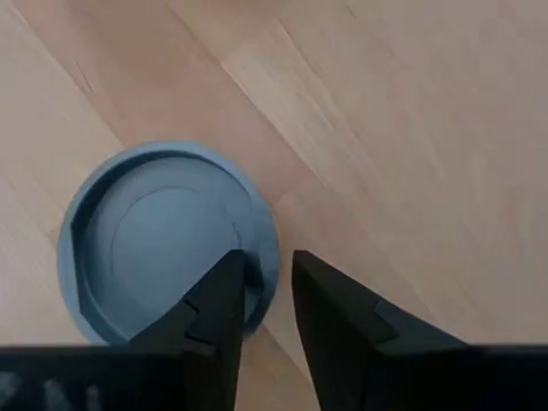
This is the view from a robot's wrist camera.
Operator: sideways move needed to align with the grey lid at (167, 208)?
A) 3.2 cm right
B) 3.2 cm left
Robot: B
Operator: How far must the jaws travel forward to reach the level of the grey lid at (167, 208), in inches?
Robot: 0.6 in
